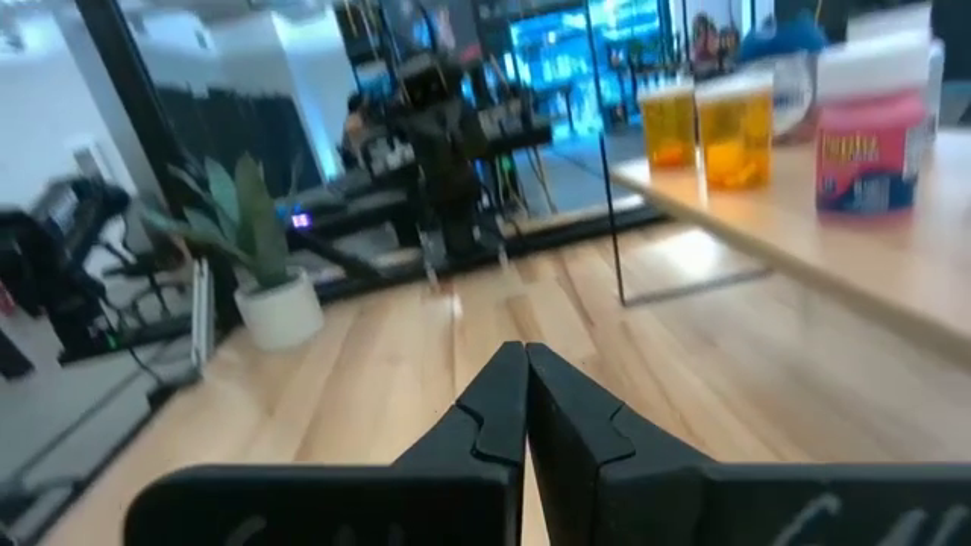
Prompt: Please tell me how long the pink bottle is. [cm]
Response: 7.4

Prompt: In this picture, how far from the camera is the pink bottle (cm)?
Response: 20.3

